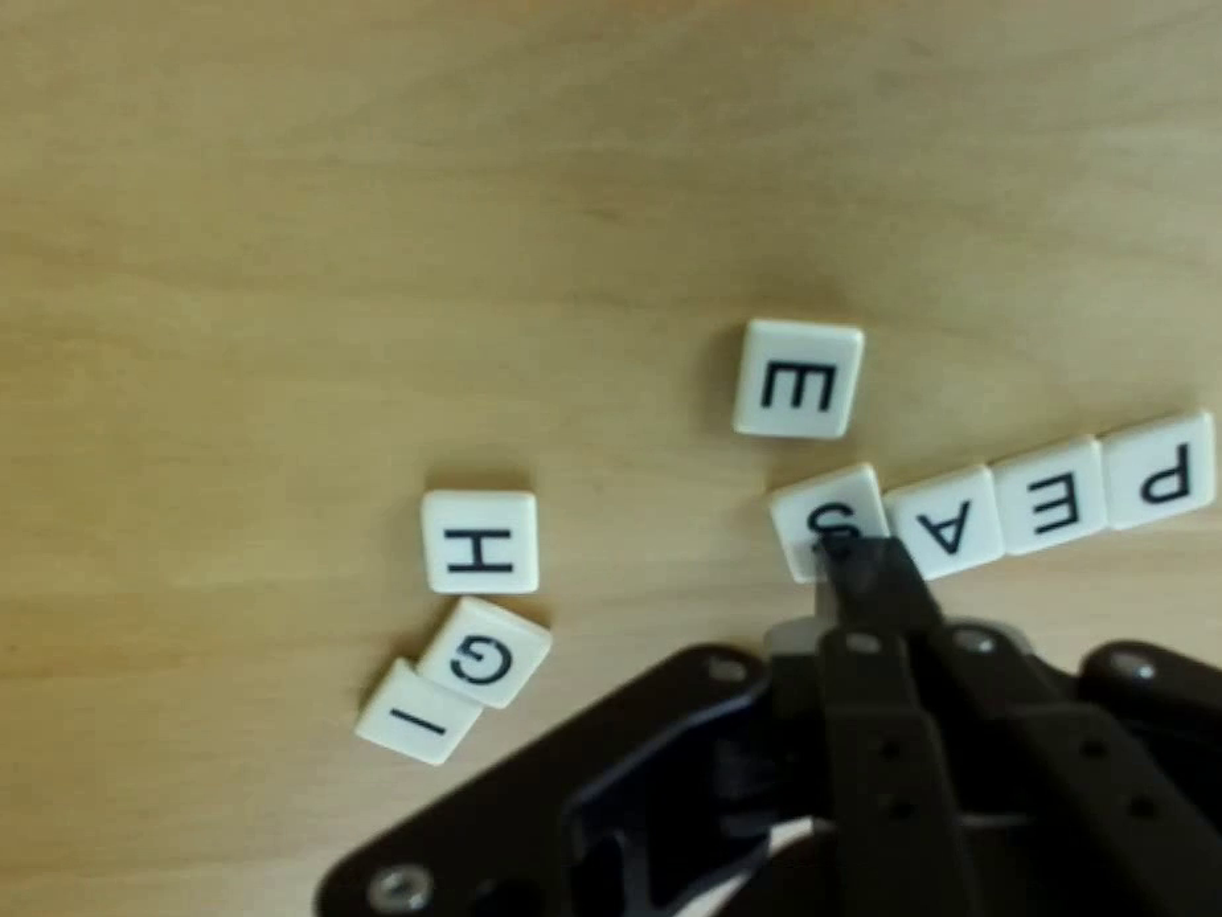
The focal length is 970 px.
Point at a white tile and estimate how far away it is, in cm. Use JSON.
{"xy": [1160, 454], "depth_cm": 16.6}
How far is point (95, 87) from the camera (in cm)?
12.9
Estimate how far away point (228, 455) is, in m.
0.157
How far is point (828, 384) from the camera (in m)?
0.155
